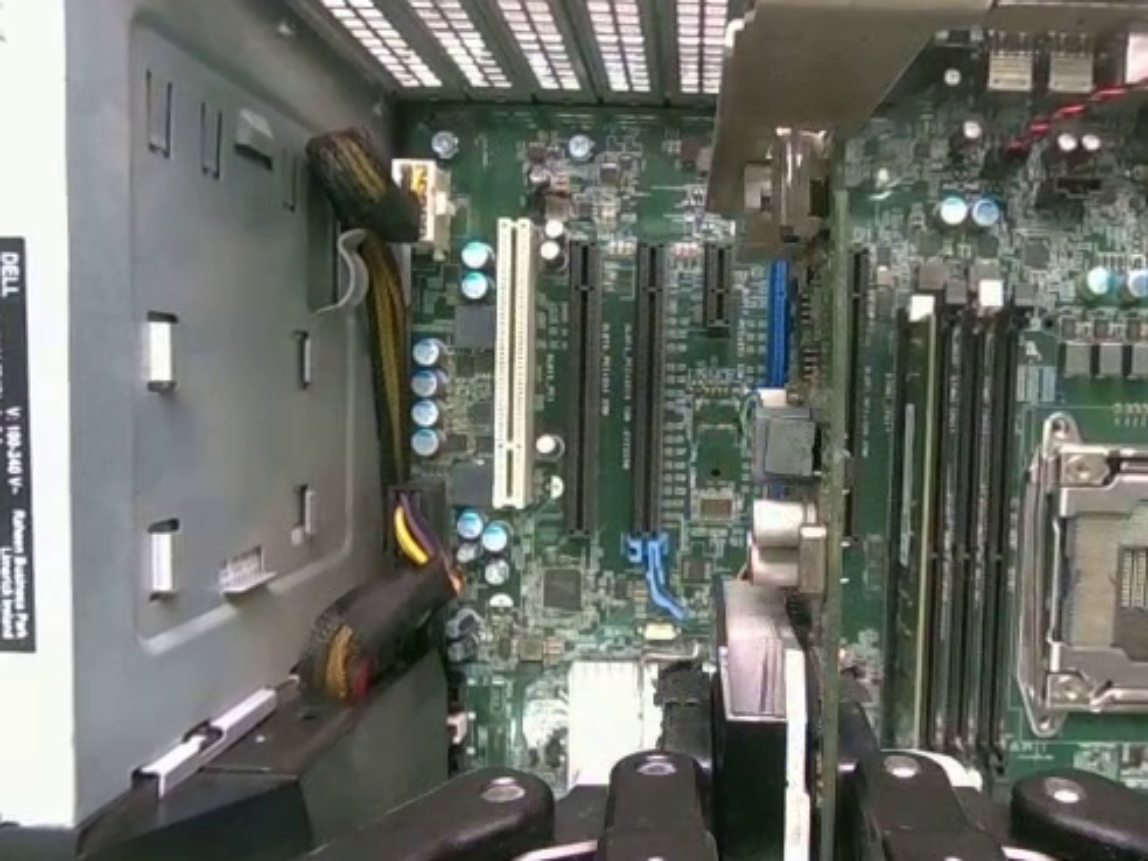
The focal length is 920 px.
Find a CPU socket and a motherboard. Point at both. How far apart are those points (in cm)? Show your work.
CPU socket: at (1142, 537), depth ≈ 28.4 cm
Motherboard: at (1069, 332), depth ≈ 28.3 cm
Difference across the image ≈ 6.8 cm
Depth difference = 28.4 − 28.3 = 0.1 cm
Straight-line distance = √(difference across the image² + depth difference²) = √(6.8² + 0.1²) = 6.8 cm
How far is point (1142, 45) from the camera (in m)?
0.253
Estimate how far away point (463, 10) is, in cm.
21.1
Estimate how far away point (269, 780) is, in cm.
17.2
